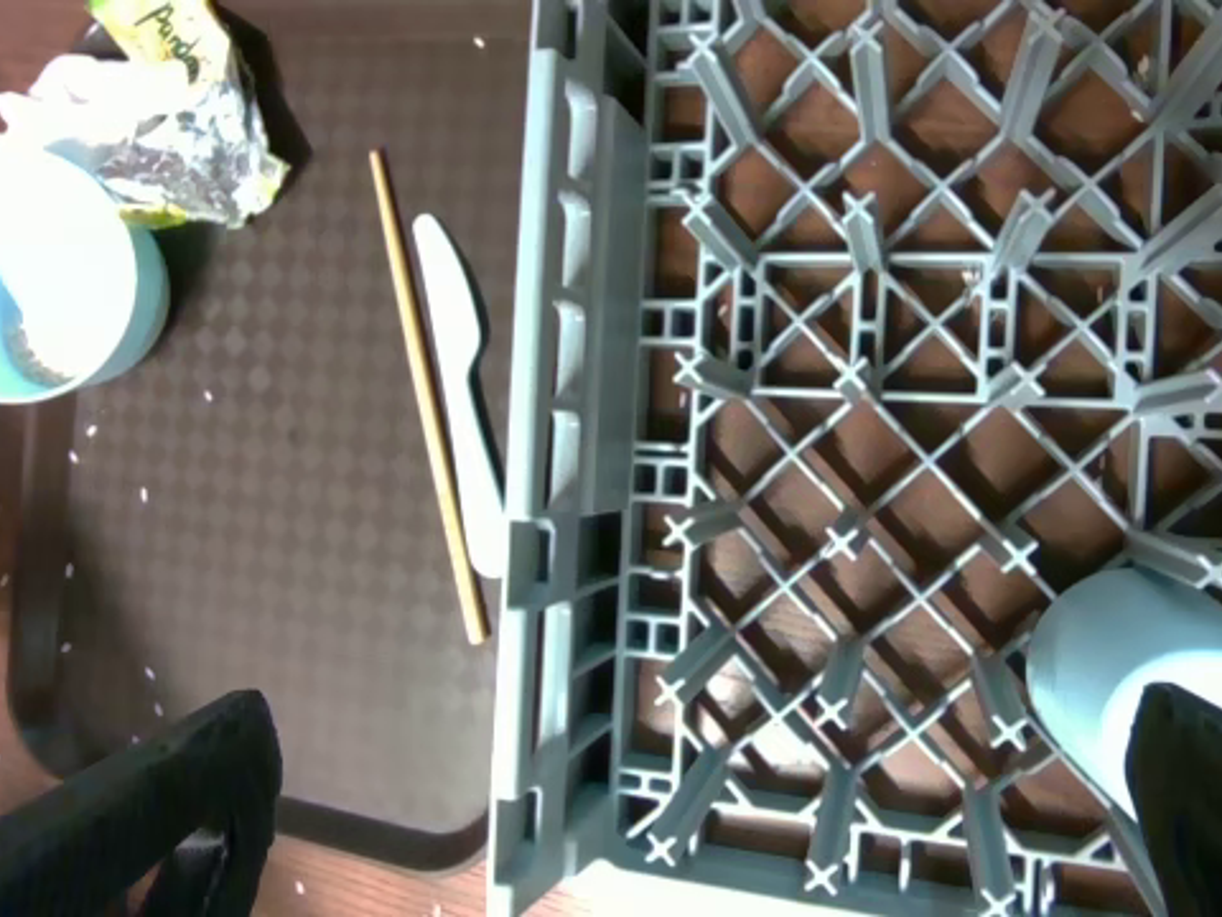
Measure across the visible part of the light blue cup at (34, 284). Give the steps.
True size ≈ 12.1 cm
Endpoints: (34, 151), (34, 401)
Apparent size = 401 − 151 = 250 px
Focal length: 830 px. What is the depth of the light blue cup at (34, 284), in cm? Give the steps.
Distance = focal length × true size / apparent size = 830 × 12.1 / 250 = 40.2 cm
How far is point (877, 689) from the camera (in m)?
0.33
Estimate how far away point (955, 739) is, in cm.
33.1
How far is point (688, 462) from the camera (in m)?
0.35
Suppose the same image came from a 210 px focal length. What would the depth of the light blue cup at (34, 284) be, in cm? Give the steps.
Distance = focal length × true size / apparent size = 210 × 12.1 / 250 = 10.2 cm
